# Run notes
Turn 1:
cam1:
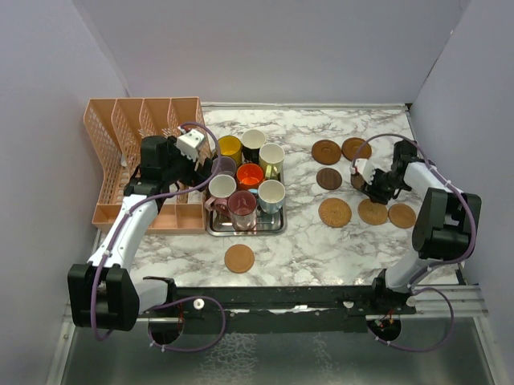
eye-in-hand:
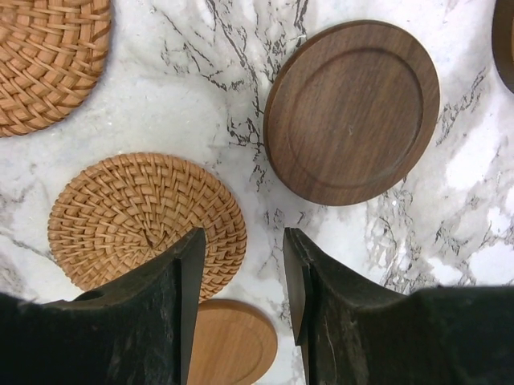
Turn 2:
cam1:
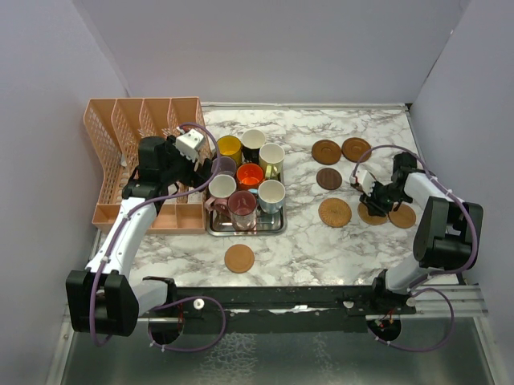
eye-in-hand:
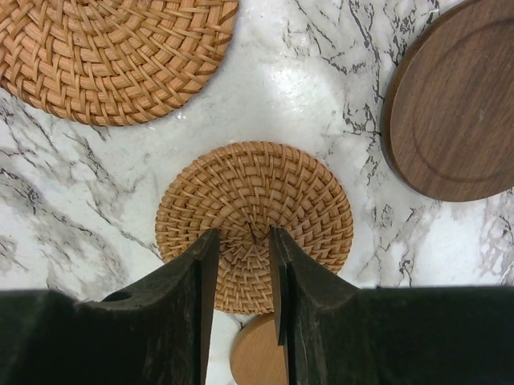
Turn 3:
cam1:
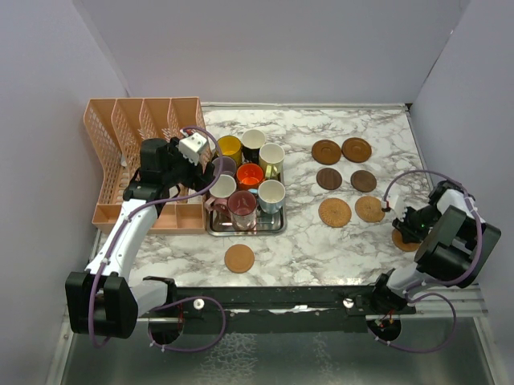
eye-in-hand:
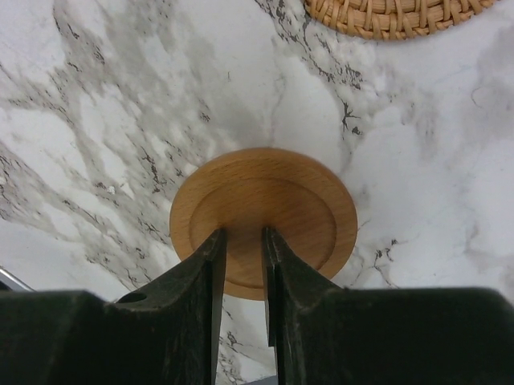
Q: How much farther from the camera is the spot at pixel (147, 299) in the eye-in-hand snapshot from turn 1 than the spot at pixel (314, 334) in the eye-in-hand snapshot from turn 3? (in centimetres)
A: 2.8 centimeters.
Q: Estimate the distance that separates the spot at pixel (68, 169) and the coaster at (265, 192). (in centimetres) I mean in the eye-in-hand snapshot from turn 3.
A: About 9.0 centimeters.
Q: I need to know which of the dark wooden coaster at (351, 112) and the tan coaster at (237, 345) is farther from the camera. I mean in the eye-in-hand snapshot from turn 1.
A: The tan coaster.
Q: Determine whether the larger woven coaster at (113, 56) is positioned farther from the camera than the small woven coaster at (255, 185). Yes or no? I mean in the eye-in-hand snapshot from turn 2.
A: No.
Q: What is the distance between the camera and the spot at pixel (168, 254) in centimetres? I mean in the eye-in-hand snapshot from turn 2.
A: About 15.8 centimeters.
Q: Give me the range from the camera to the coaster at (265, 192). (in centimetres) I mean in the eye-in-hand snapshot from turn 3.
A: About 14.1 centimeters.
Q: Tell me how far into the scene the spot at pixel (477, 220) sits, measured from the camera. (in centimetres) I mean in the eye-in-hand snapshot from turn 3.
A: About 15.2 centimeters.
